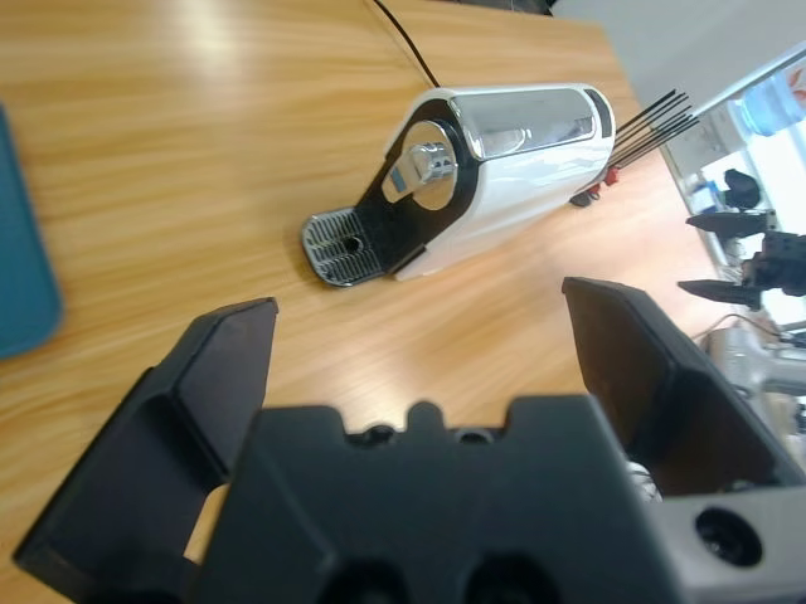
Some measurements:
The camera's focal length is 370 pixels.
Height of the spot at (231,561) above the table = 13in.
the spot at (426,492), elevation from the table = 14in.
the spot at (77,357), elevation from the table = 0in.
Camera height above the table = 15in.
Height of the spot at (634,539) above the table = 14in.
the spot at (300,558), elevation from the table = 13in.
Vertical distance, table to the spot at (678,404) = 14in.
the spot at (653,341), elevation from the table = 14in.
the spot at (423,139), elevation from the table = 7in.
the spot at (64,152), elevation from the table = 0in.
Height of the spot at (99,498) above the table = 12in.
